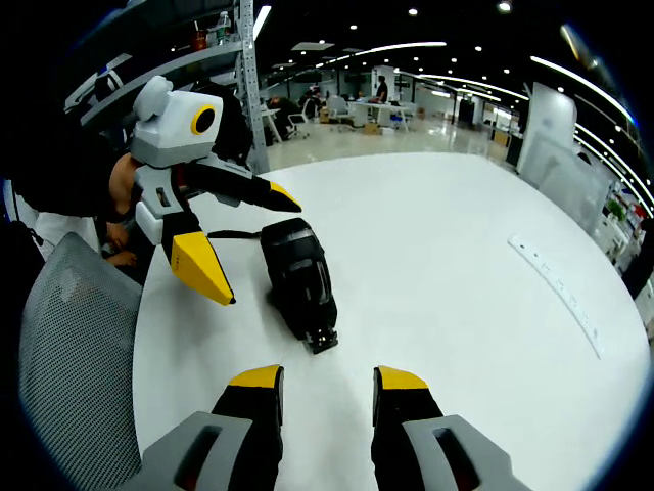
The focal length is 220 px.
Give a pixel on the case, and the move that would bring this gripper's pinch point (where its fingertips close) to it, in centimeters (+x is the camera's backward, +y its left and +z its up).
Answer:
(298, 277), offset (-2.5, 2.5, 5.0)

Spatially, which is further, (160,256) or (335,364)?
(160,256)

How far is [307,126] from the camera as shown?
12.487 ft

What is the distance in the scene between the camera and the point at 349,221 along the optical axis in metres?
0.320

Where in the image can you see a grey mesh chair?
(72, 358)

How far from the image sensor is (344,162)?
1.717 feet

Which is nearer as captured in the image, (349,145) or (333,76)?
(349,145)

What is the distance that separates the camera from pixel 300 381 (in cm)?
16.1

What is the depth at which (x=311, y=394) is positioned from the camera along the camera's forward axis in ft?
0.502

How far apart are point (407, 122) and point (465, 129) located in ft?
6.248

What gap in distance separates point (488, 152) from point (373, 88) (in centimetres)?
304.6

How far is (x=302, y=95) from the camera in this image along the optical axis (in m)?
4.076

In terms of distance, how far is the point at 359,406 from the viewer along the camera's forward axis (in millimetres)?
143

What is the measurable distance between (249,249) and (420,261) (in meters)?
0.227

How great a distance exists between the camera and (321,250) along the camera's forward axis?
6.30 inches

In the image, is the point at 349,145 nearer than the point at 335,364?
No

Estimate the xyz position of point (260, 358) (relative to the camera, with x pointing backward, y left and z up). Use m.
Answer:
(-0.176, 0.063, -0.088)

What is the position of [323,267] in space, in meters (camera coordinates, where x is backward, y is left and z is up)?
(-0.154, 0.004, -0.004)

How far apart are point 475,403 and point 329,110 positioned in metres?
4.745
